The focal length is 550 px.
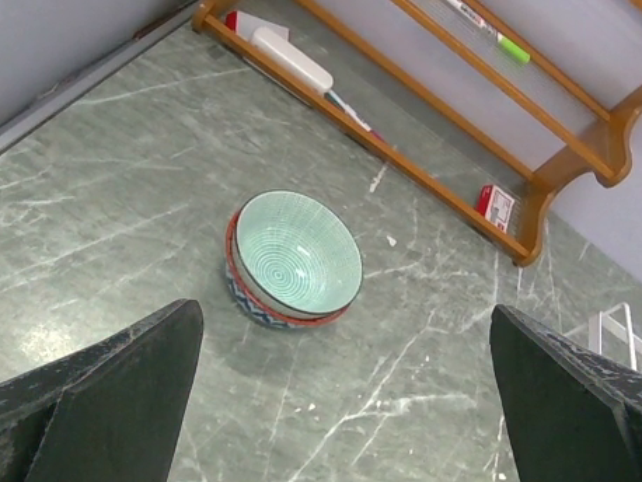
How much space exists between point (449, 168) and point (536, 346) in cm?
63.9

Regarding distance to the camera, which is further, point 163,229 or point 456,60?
point 456,60

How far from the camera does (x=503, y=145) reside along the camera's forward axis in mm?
782

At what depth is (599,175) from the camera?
0.608 m

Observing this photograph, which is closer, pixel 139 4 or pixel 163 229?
pixel 163 229

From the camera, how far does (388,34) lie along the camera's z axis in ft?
2.422

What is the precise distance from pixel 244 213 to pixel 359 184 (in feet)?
0.738

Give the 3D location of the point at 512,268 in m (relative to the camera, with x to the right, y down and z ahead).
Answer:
(0.243, 0.035, 0.684)

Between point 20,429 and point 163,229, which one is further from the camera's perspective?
point 163,229

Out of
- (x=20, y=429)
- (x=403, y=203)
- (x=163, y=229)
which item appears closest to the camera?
(x=20, y=429)

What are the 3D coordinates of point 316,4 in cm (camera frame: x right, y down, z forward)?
(-0.6, -31.8, 74.1)

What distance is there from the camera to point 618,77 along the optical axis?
66.4 centimetres

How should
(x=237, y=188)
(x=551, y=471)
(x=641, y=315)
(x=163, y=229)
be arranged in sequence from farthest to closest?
(x=641, y=315), (x=237, y=188), (x=163, y=229), (x=551, y=471)

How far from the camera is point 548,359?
0.104 m

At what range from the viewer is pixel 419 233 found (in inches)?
24.80

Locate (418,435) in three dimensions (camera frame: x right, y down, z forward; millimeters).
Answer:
(87, 173, 482)

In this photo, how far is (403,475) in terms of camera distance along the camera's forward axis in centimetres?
45.2

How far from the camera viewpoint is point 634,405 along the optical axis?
0.256ft

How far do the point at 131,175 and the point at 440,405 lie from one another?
1.145ft

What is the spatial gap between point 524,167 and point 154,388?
0.762 metres

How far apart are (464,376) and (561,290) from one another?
0.253 meters

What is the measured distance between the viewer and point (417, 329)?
548 mm

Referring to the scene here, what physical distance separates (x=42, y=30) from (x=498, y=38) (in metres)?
0.479
